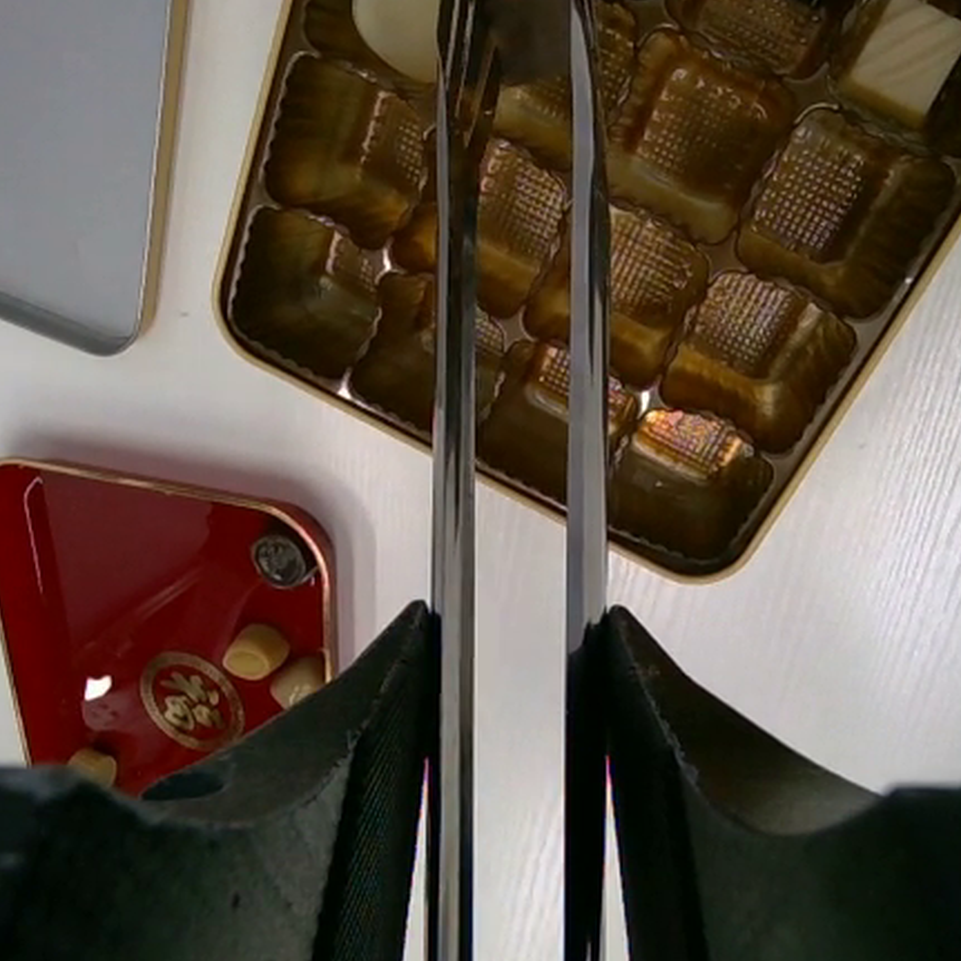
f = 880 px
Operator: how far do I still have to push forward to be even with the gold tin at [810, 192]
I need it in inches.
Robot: Roughly 6.1 in.
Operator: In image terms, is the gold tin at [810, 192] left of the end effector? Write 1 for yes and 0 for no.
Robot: 0
